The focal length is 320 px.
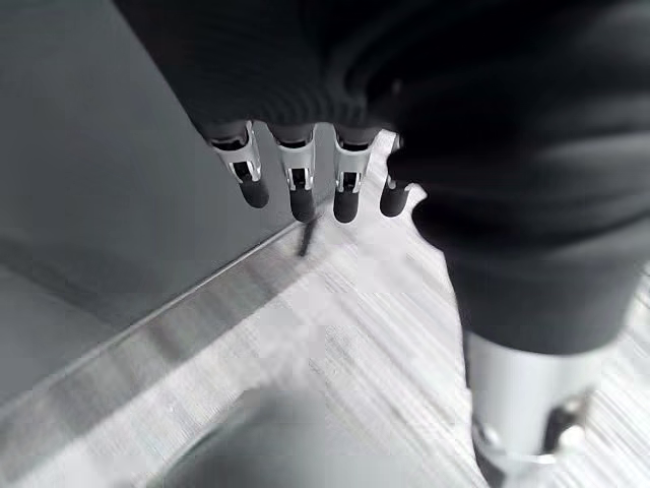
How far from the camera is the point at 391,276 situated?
2.408ft

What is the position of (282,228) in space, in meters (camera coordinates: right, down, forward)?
(-0.070, -0.051, 0.455)

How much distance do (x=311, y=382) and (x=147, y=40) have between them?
59.8 centimetres

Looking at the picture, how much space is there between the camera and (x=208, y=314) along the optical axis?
25.08 inches

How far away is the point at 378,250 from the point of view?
2.498 ft

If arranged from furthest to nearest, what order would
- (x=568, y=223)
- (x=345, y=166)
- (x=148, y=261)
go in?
(x=148, y=261) > (x=345, y=166) > (x=568, y=223)

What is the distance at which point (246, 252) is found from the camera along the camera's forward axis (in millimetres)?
432

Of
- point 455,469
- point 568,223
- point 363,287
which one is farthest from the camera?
point 363,287

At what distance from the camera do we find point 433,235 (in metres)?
0.073

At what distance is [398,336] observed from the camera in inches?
26.33

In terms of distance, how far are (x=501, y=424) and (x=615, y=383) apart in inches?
33.29

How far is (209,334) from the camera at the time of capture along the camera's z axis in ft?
2.028

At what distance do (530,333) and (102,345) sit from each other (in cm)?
42.2

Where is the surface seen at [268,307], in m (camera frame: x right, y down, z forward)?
(-0.130, 0.091, 0.659)

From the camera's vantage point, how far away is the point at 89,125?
0.645ft

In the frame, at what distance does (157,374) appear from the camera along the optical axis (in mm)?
575

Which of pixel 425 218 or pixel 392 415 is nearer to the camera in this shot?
pixel 425 218

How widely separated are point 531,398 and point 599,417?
80.4 centimetres

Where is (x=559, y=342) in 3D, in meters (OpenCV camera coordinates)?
(0.051, 0.018, 0.072)

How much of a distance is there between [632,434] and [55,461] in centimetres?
106.2

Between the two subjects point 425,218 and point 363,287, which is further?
point 363,287

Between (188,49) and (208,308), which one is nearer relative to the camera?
(188,49)

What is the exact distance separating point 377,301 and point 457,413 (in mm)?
262
